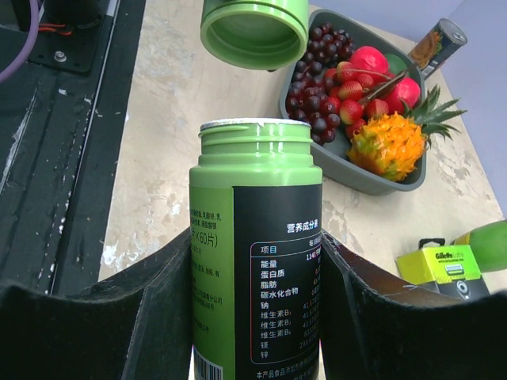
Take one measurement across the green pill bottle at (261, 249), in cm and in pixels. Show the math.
Physical span ≈ 4.5 cm
Edge pixels: (192, 249), (320, 249)
Span in pixels = 320 − 192 = 128 px
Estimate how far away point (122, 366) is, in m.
0.065
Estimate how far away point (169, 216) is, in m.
0.369
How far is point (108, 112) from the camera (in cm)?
40.3
